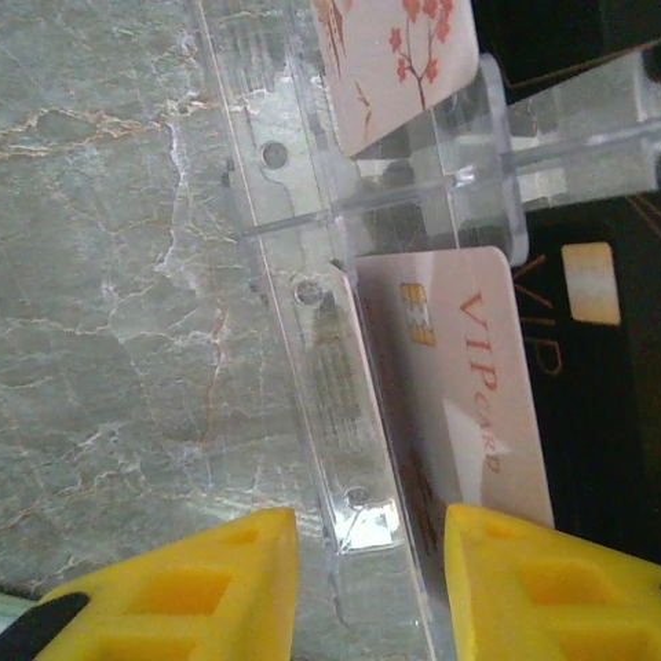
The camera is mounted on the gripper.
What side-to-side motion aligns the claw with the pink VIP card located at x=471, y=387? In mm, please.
right: 16 mm
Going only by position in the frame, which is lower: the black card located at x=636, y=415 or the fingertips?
the fingertips
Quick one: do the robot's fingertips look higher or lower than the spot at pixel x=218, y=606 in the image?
higher
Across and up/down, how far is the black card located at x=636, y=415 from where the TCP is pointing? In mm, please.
right: 36 mm, up: 30 mm
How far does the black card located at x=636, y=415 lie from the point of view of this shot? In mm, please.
72 mm
